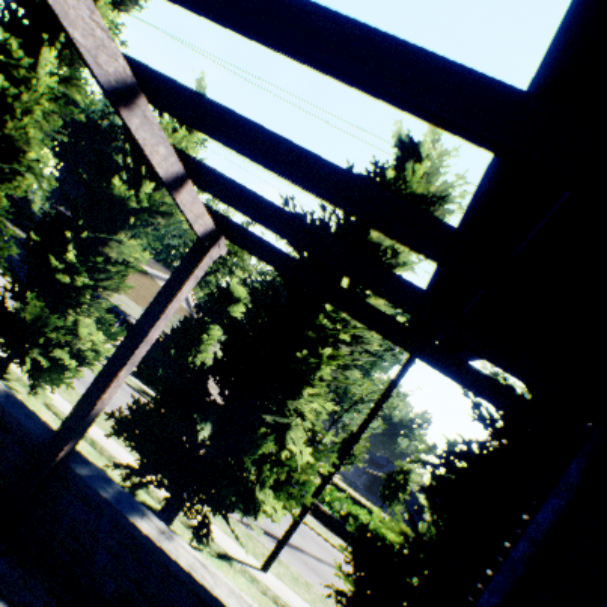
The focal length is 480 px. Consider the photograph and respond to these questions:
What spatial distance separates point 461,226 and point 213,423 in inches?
294

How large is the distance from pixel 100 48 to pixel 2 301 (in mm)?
10702

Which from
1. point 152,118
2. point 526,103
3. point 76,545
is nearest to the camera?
point 526,103

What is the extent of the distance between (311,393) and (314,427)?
0.71 metres

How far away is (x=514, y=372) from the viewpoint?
2.78 metres

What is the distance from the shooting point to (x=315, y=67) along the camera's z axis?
61.7 inches

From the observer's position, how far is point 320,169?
2335mm

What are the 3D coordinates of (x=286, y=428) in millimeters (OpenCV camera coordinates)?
(-362, 2627, 9823)

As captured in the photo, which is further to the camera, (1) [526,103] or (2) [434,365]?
(2) [434,365]

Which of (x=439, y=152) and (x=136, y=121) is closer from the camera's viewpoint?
(x=136, y=121)

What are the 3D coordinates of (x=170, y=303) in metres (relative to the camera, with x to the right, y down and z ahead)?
(-1.09, 0.01, 3.84)

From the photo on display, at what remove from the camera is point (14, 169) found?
1393 cm

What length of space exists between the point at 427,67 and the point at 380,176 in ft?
30.3

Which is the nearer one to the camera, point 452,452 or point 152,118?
point 152,118

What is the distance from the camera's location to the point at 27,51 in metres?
13.4

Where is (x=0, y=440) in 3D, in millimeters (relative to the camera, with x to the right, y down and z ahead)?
(-2588, 1172, 3729)

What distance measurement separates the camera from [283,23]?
158cm

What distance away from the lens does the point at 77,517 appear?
3498 millimetres

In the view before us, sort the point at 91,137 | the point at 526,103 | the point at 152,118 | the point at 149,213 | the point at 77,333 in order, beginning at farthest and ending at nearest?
the point at 91,137 > the point at 149,213 > the point at 77,333 > the point at 152,118 > the point at 526,103

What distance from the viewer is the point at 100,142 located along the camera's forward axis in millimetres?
62973

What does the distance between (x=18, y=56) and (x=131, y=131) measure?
490 inches

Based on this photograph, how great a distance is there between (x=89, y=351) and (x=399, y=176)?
8403mm

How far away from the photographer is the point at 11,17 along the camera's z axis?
13189 millimetres
